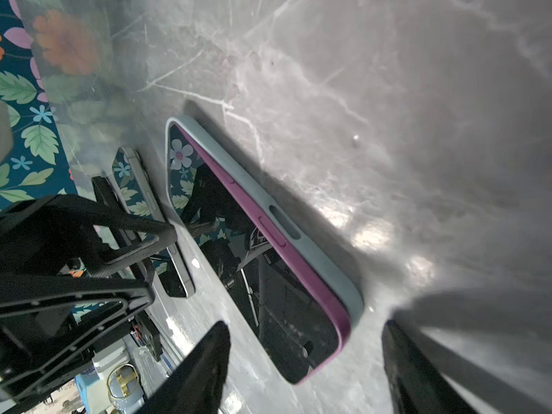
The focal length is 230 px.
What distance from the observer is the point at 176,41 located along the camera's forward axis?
14.2 centimetres

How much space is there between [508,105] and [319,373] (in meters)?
0.148

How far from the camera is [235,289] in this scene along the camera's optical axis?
15.1 cm

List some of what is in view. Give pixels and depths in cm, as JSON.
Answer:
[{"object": "phone case", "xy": [327, 278], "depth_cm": 10.2}]

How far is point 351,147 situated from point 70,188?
0.738 metres

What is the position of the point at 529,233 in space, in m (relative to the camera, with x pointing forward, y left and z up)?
(0.057, -0.070, -0.007)

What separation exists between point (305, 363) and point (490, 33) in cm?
14.0

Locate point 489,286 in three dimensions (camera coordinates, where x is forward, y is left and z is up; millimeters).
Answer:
(67, -67, -24)

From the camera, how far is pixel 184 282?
231 millimetres

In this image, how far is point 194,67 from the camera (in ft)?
0.452

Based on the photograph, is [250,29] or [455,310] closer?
[455,310]

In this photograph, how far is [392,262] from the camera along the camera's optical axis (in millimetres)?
87

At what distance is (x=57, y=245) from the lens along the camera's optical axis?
7.21 inches

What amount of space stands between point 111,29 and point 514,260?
28.6 cm

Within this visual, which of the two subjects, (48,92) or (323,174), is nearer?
(323,174)

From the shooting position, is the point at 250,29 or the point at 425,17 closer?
the point at 425,17

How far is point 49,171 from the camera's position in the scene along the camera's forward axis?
0.580m

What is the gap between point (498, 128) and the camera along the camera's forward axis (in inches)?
2.19
